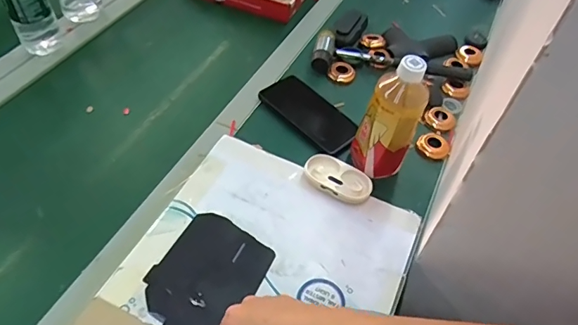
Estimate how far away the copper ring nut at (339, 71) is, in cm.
79.1
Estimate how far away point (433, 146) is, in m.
0.688
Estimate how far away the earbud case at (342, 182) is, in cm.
63.5
